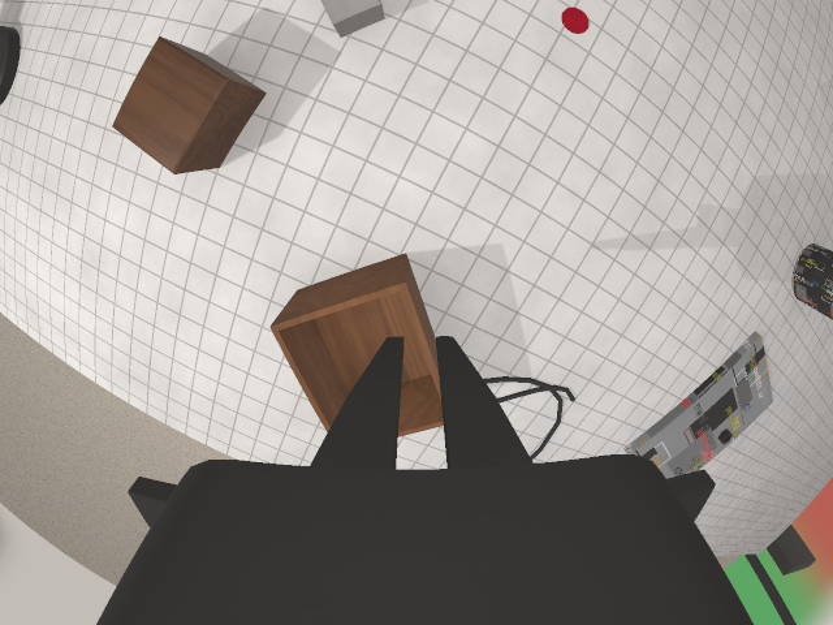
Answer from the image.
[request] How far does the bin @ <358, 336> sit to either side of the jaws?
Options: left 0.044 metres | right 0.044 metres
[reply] left 0.044 metres
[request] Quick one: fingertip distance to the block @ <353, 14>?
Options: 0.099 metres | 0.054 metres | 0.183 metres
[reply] 0.183 metres
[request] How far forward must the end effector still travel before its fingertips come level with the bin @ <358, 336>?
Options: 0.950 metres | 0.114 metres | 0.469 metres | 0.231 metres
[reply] 0.114 metres
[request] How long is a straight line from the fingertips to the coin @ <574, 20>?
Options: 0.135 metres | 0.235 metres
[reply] 0.235 metres
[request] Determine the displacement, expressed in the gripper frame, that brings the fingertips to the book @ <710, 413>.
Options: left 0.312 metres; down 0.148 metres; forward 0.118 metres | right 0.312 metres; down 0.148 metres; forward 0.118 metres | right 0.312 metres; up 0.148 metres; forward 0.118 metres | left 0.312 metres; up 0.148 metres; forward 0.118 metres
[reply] right 0.312 metres; down 0.148 metres; forward 0.118 metres
